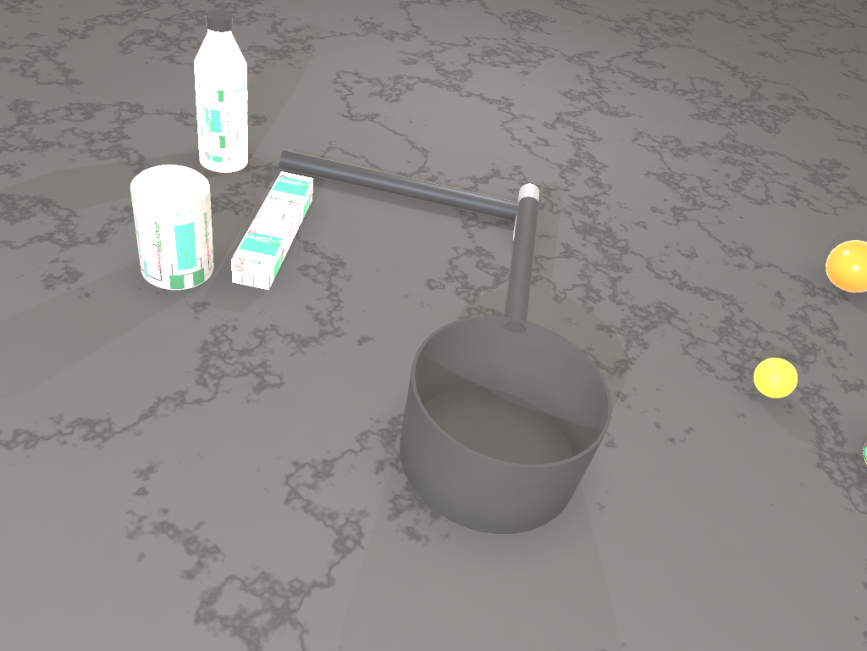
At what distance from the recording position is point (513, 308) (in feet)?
2.31

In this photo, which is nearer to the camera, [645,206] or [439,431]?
[439,431]

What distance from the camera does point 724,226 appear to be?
1.06 meters

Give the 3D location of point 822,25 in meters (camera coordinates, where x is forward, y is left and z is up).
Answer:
(1.825, -0.938, 0.722)

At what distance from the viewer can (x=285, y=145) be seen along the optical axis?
103.6 centimetres

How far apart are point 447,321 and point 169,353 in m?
0.29

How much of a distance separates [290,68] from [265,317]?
0.59 metres

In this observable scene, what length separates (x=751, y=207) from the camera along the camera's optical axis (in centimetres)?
111.2

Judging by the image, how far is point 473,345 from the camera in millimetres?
707

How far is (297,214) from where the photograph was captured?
2.879 ft

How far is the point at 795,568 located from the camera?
2.148 ft

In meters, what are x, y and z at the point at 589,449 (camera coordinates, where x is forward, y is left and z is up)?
(0.591, -0.122, -0.097)

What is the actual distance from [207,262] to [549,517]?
1.416ft

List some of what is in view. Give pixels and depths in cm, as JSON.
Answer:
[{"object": "hammer", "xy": [405, 186], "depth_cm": 96.9}, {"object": "pot", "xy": [502, 411], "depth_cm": 73.0}]

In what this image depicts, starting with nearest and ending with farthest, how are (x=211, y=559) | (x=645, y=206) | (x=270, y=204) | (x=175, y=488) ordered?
(x=211, y=559) → (x=175, y=488) → (x=270, y=204) → (x=645, y=206)

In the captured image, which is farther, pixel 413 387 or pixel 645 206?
pixel 645 206

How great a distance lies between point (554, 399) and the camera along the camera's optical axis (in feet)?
2.36

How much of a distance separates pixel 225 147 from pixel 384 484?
50.7 cm
